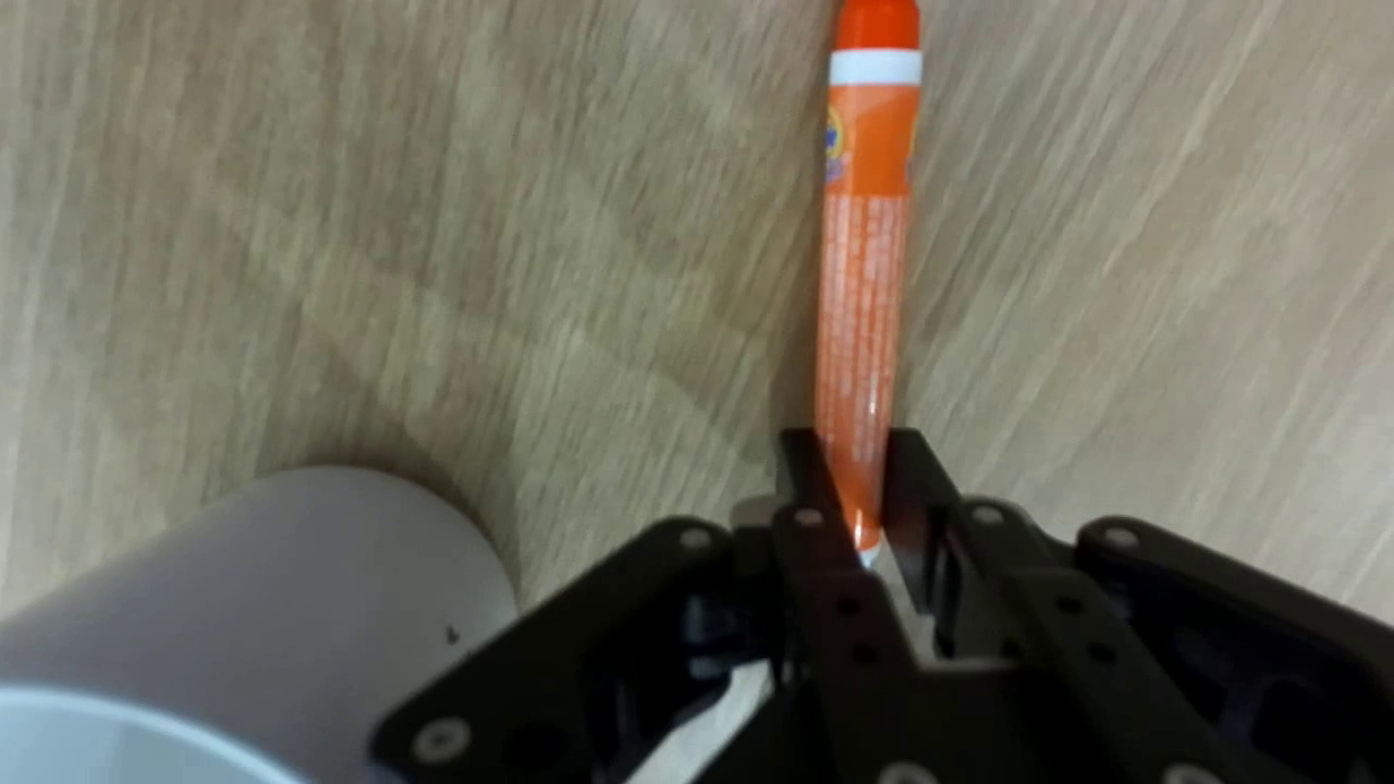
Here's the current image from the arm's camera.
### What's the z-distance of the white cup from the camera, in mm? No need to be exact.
114

